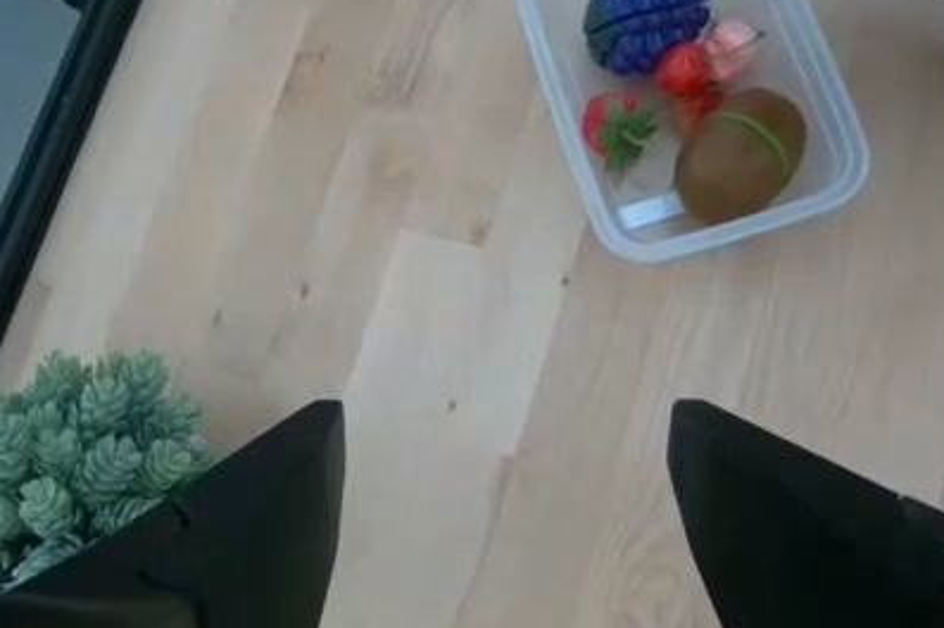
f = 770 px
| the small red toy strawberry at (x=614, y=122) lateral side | right |
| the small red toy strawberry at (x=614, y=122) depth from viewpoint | 0.370 m |
